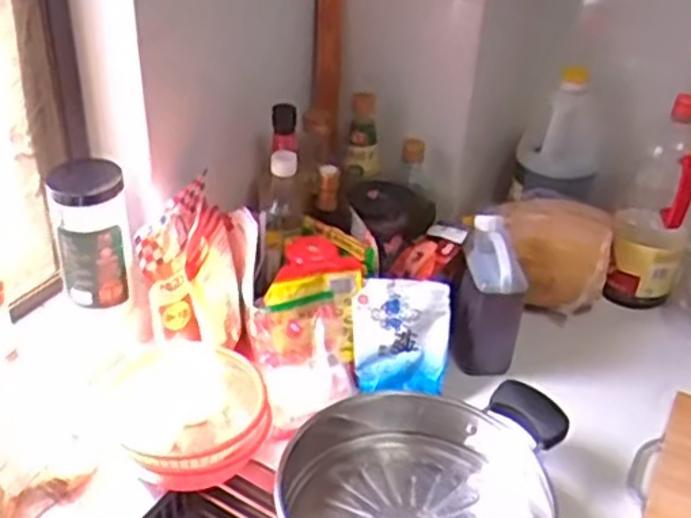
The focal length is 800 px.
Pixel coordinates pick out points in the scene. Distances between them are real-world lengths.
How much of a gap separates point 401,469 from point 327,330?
0.602ft

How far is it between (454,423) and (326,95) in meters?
0.482

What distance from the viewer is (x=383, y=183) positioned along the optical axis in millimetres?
1052

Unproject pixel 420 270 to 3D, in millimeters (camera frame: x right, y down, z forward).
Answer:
(95, 15, 1022)

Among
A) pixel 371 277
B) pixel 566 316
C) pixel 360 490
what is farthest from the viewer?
pixel 566 316

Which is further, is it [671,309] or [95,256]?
[671,309]

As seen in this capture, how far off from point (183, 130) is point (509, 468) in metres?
0.647

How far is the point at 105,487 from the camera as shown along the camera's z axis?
82.9cm

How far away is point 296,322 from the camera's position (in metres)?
0.944

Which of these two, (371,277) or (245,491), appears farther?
(371,277)

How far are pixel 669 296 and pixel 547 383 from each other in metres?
0.242

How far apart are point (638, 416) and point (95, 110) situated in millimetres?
761

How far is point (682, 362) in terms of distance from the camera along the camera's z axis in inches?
41.32

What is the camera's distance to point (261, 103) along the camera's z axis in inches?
43.01

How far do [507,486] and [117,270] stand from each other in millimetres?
494

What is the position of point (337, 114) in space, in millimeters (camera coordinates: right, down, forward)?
(-11, -200, 1105)

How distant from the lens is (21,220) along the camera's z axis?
927 millimetres

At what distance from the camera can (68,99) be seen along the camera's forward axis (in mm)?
908

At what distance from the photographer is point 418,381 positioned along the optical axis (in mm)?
967

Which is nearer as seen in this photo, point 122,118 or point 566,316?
point 122,118

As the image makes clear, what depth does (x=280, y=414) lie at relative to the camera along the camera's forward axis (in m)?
0.912

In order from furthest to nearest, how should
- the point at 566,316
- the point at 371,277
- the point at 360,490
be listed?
the point at 566,316 > the point at 371,277 > the point at 360,490

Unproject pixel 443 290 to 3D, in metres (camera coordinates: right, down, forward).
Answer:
(0.116, 0.038, 0.952)
